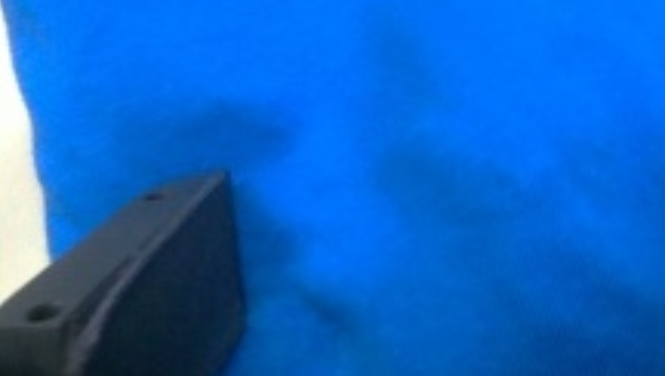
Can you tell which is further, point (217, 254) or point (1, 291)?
point (1, 291)

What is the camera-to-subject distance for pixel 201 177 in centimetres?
8.9

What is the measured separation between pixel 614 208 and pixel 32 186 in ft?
0.293

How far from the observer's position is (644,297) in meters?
0.076

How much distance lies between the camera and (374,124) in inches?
3.36

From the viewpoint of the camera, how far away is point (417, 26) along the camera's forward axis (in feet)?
0.273

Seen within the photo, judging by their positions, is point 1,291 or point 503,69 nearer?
point 503,69

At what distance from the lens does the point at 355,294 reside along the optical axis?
0.084 m

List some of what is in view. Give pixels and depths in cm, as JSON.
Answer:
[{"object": "blue cloth", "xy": [497, 100], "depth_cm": 7.9}]

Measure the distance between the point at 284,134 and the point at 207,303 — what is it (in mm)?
23

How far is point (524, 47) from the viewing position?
8.0 cm

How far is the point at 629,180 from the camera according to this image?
0.078m

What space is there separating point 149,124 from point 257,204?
17 millimetres

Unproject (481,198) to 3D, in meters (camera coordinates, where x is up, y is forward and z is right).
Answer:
(-0.001, 0.079, 0.018)

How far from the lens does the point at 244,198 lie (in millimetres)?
91

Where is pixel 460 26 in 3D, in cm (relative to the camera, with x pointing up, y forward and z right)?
(2.0, 8.1, 1.6)

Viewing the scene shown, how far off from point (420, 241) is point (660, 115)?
34 mm

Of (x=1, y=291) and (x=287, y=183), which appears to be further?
(x=1, y=291)
